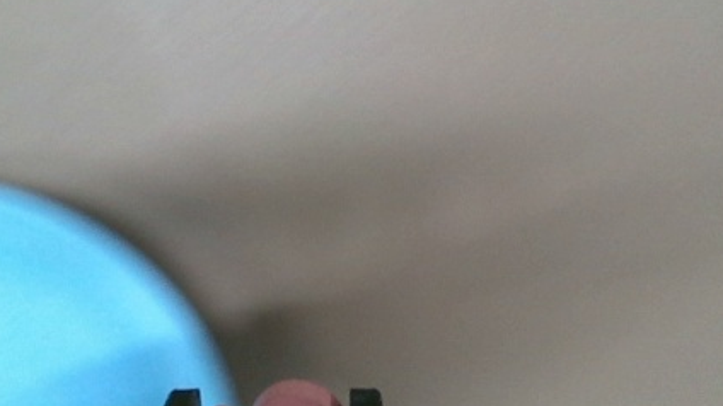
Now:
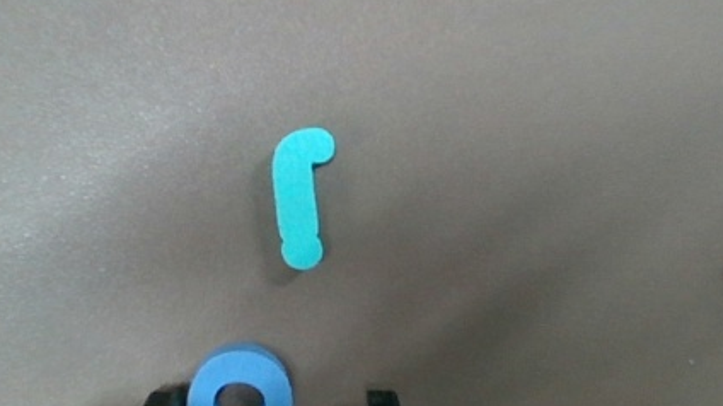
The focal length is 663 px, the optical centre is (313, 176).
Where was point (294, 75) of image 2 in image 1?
out of view
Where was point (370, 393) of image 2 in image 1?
on the gripper
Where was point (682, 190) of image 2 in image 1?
out of view
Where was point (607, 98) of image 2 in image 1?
out of view
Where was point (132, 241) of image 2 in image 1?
out of view
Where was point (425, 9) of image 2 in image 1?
out of view
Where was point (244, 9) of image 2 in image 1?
out of view
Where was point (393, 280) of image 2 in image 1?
out of view
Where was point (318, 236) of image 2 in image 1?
out of view
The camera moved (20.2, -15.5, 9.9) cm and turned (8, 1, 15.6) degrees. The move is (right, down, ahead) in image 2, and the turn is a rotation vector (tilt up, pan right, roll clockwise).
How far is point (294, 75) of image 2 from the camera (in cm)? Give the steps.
In image 1: out of view, so can't triangulate
Depth by eye: about 16.3 cm
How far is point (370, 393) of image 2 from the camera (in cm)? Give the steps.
In image 1: it moves with the camera, so can't triangulate
Depth by eye: about 15.7 cm
